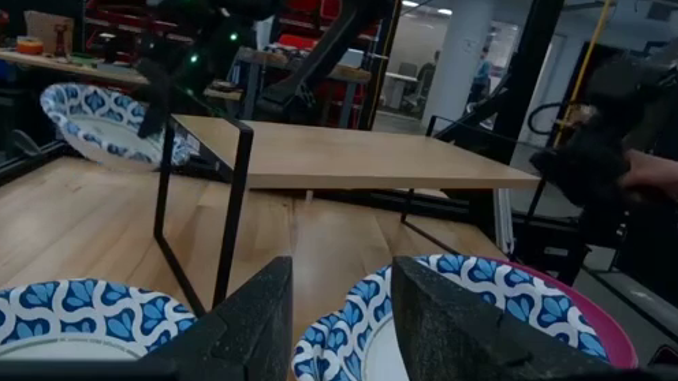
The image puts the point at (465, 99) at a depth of 4.25 m.
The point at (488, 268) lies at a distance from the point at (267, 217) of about 0.36 m.
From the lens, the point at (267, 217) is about 0.65 m away.
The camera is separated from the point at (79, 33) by 3.35 m.
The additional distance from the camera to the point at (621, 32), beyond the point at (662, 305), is 1.43 m.
